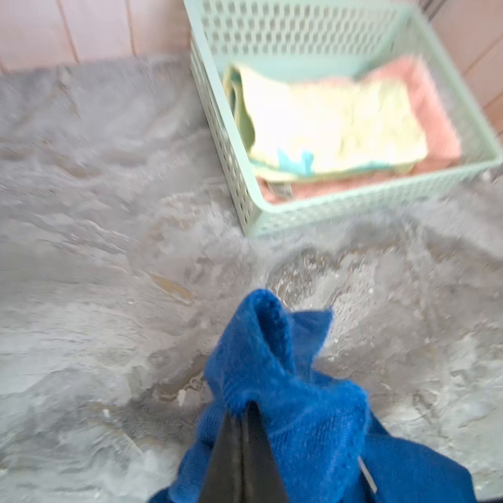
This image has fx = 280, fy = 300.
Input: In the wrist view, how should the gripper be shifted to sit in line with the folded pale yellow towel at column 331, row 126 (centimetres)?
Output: 11.6 cm to the right and 6.9 cm up
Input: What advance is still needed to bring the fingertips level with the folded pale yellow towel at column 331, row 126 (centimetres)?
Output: 31.9 cm
